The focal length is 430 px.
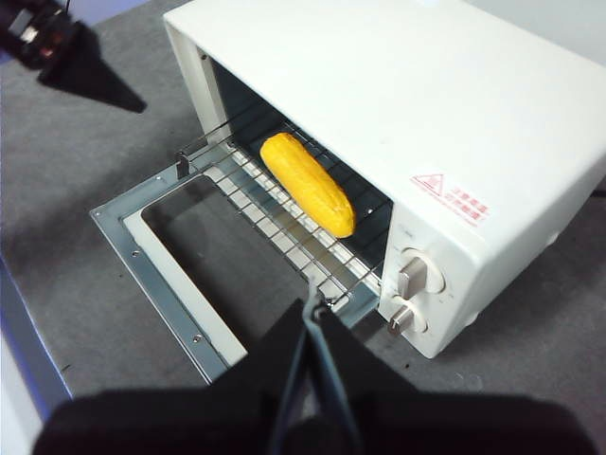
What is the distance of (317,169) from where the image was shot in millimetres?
399

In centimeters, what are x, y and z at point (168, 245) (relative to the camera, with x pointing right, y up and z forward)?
(-16.7, -2.3, 50.0)

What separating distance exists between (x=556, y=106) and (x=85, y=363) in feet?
1.544

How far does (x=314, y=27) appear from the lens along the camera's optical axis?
0.375 meters

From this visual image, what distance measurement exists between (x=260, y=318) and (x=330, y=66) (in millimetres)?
255

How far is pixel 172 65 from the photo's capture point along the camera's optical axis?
2.280 ft

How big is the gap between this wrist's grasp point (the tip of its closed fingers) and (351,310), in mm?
312

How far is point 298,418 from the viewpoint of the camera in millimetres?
106

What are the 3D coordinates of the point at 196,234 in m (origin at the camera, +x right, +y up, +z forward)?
(-0.136, -0.010, 0.509)

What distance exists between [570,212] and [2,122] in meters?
0.746

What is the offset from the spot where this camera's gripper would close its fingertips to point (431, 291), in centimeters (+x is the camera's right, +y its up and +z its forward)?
(8.3, -1.9, 15.9)

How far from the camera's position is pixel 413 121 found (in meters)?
0.302

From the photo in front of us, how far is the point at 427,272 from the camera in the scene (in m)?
0.282

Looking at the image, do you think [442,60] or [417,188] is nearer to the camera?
[417,188]

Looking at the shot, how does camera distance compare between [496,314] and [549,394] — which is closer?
[549,394]

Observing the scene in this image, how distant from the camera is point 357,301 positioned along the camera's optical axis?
0.428 meters

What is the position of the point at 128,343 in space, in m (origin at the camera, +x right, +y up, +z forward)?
(-0.185, -0.120, 0.436)

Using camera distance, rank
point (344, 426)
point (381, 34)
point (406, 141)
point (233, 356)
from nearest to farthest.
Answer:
1. point (344, 426)
2. point (406, 141)
3. point (381, 34)
4. point (233, 356)

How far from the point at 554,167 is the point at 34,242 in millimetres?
544

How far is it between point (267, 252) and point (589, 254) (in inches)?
13.80

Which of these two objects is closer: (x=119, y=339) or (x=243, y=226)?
(x=119, y=339)

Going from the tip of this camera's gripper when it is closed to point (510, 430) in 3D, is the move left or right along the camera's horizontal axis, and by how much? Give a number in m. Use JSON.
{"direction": "right", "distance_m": 0.025}

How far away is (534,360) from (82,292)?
1.536 feet

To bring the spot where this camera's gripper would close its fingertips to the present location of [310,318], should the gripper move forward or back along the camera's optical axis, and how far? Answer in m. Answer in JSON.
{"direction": "back", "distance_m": 0.022}

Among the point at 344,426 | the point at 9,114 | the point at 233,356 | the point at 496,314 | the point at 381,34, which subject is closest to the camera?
the point at 344,426

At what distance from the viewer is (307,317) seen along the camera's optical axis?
113 millimetres

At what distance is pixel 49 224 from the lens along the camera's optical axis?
0.526 m
